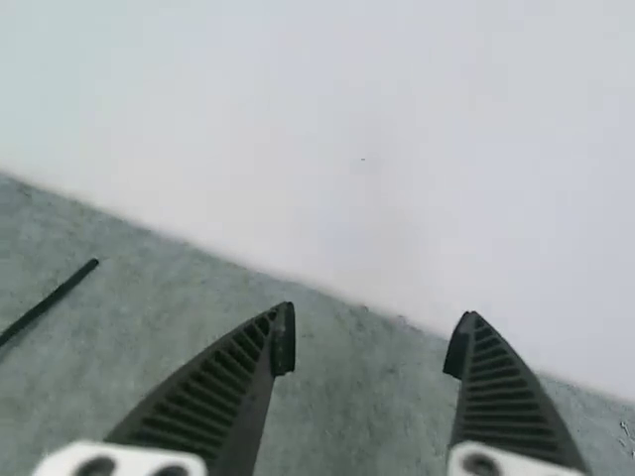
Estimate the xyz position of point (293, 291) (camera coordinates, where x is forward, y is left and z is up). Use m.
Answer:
(0.361, 0.028, -0.043)

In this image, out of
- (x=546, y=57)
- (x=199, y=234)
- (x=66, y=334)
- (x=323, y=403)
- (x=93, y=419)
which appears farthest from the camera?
(x=199, y=234)

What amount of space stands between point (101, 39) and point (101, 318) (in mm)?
166

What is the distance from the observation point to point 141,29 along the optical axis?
0.777 feet

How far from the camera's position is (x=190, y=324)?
30.8 cm

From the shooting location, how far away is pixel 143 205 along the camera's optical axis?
1.084 feet

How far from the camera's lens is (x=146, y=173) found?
0.308 m

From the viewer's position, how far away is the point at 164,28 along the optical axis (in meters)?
0.235

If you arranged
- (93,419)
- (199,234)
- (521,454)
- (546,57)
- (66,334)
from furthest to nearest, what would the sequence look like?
(199,234) > (66,334) > (93,419) > (546,57) > (521,454)

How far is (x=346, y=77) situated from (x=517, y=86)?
0.297 ft

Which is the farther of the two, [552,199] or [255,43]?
[552,199]

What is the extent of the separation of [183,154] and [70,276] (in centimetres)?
10.8

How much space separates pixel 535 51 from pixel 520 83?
1.7 centimetres

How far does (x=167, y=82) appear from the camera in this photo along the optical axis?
257 millimetres

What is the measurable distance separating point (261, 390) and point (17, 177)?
12.37 inches

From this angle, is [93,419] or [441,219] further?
[441,219]

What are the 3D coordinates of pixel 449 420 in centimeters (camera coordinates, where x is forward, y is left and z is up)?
(34.9, -9.5, -14.2)

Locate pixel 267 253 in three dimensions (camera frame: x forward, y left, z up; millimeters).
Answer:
(352, 47, -12)

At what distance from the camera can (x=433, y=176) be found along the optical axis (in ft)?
0.928

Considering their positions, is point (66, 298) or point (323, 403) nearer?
point (66, 298)

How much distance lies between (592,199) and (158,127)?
27.7 centimetres

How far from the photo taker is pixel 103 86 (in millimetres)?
264

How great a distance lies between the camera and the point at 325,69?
0.242 m
